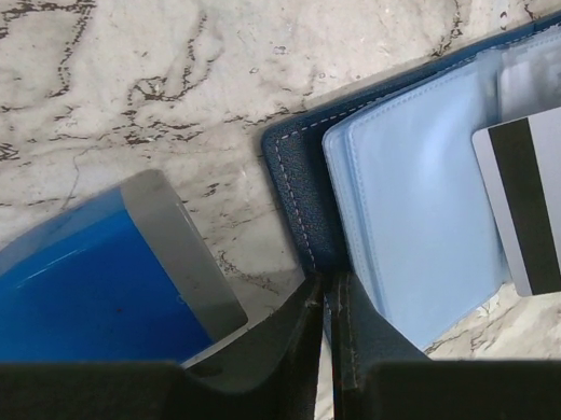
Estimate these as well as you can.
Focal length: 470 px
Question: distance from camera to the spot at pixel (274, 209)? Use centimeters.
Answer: 13.9cm

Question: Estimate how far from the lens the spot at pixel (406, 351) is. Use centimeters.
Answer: 8.1cm

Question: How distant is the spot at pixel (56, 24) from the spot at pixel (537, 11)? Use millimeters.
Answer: 145mm

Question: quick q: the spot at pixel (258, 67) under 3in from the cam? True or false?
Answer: False

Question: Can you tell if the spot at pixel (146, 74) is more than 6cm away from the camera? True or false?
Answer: True

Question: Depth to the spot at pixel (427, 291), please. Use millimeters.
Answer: 165mm

